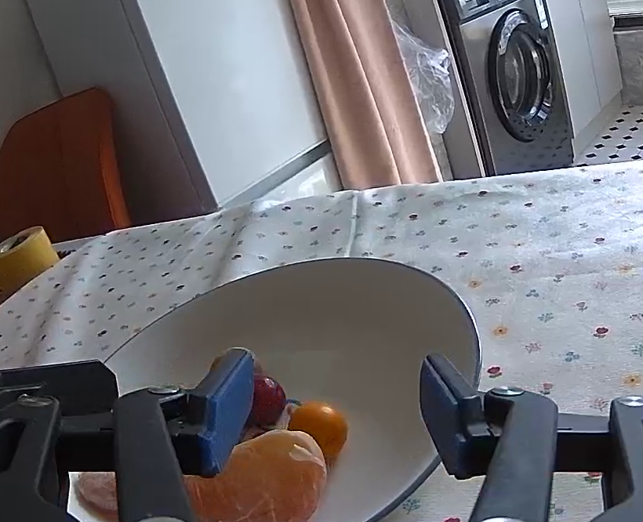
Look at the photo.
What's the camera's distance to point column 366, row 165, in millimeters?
1303 millimeters.
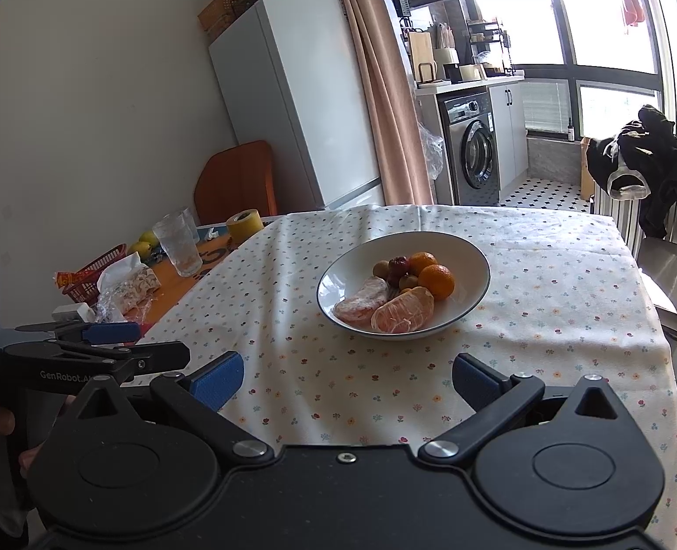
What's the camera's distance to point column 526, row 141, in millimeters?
2235 millimeters.
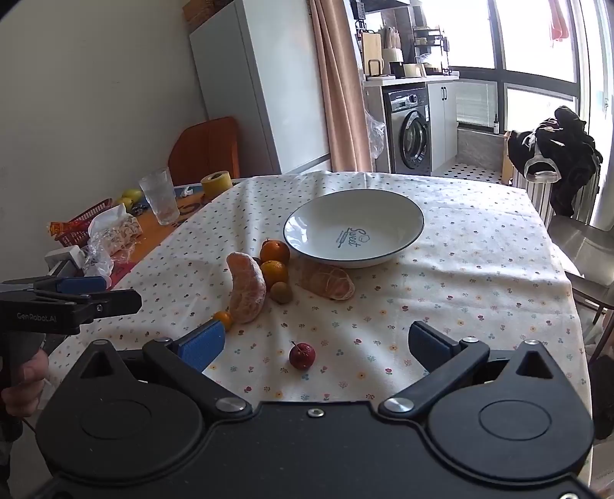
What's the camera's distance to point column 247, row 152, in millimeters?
1263 millimeters.
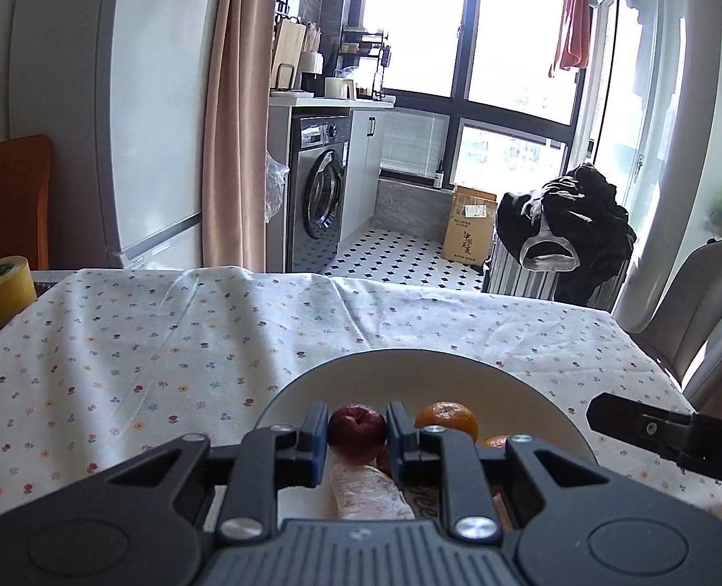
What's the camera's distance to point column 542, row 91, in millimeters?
2160 millimeters.
